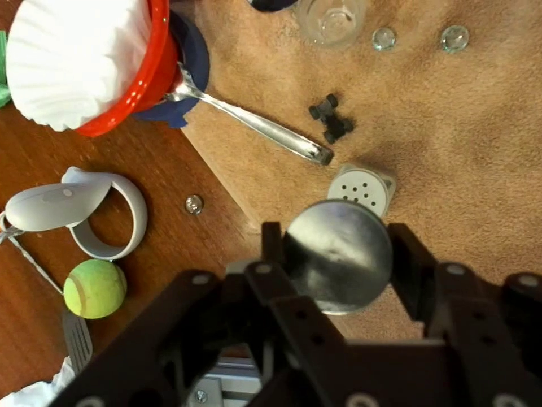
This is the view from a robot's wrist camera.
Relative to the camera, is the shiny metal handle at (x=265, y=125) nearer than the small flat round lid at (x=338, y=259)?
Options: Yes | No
No
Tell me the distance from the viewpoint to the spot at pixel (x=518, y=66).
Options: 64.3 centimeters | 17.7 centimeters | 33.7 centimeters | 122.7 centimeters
33.7 centimeters
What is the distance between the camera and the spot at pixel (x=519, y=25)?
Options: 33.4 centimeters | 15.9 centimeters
33.4 centimeters
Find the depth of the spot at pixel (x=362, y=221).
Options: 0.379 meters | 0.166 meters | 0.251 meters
0.166 meters
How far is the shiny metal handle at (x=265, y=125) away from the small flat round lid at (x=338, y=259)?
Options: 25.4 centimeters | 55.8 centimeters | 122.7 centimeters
25.4 centimeters
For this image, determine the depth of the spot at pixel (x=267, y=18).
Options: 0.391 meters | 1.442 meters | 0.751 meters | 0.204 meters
0.391 meters
